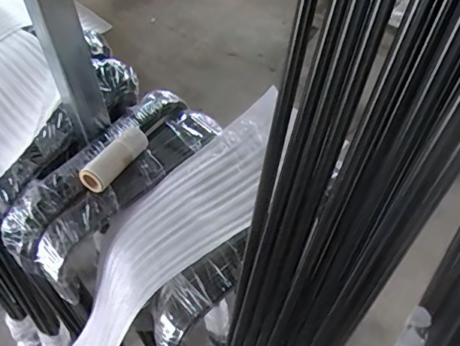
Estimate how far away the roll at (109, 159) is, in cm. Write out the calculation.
Opposite edges: (85, 187), (143, 132)
True size ≈ 10.9 cm
Size in the image = √((143 − 85)² + (187 − 132)²) = 80 px
Focal length ≈ 480 px
Depth = focal length × true size / size in the image = 480 × 10.9 / 80 = 65.4 cm
